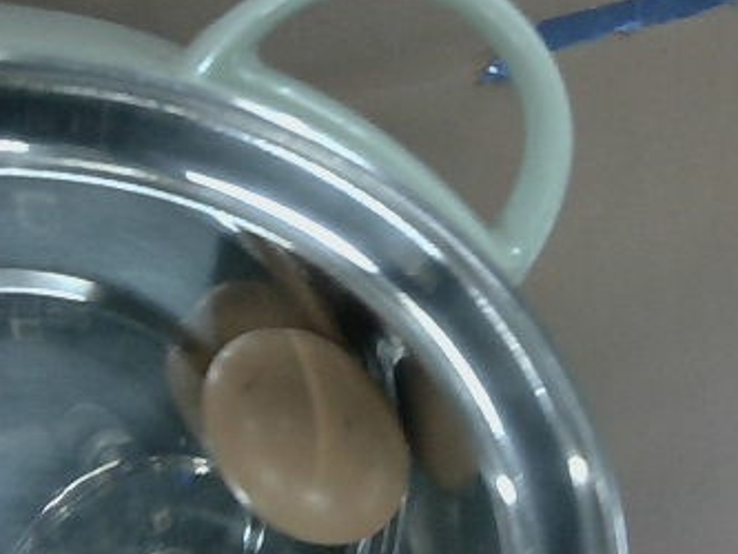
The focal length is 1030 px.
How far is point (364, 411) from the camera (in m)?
0.244
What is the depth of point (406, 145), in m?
0.314
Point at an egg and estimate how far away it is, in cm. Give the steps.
Pixel: (306, 439)
Endpoints: (234, 339), (372, 532)
Span in the image = √((372 - 234)² + (532 - 339)²) = 237 px
Physical span ≈ 5.8 cm
Distance = focal length × physical span / span in the image = 1030 × 5.8 / 237 = 25.2 cm
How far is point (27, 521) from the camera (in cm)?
26.4
